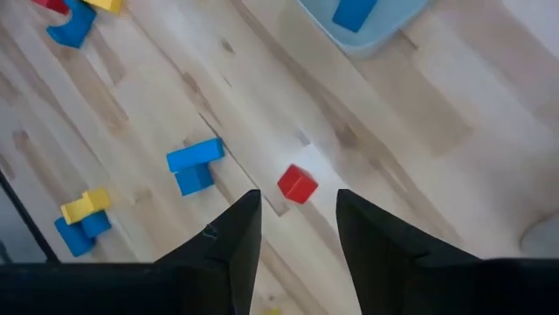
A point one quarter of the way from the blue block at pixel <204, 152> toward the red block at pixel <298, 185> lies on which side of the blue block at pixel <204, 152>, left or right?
Right
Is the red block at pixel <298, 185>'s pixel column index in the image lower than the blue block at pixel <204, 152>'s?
No
